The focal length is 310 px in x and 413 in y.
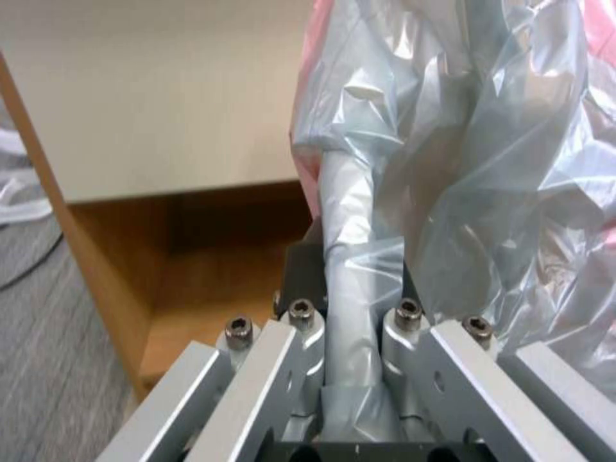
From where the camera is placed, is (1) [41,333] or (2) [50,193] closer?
(2) [50,193]

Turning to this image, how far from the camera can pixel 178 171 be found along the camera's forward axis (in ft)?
0.947

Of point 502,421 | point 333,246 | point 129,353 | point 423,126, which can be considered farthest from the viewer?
point 129,353

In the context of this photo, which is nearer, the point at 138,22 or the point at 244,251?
the point at 138,22

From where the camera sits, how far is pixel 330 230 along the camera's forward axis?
0.370 feet

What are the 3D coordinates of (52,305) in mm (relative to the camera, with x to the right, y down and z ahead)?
(-476, 105, 579)

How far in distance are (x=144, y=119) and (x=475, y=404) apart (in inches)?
10.89

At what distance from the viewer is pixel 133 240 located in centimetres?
42.6

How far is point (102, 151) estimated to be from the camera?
0.269 meters

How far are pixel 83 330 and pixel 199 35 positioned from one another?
50.1 centimetres

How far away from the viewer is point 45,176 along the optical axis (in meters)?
0.272

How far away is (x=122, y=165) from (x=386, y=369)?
272 mm

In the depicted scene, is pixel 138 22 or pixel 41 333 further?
pixel 41 333

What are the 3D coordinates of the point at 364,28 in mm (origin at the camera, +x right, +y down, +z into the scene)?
(22, -59, 123)

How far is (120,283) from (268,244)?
0.255m

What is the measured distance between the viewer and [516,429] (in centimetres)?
6.0

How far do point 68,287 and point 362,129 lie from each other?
2.306 ft

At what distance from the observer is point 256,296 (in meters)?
0.502

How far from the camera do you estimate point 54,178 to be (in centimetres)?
27.4

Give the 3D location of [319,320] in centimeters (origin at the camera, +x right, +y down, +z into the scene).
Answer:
(0.4, 2.2, 10.1)

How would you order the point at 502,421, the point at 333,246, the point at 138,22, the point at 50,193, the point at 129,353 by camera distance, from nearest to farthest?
the point at 502,421 < the point at 333,246 < the point at 138,22 < the point at 50,193 < the point at 129,353

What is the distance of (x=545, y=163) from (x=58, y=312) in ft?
2.364

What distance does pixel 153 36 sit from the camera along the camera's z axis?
23.2 cm
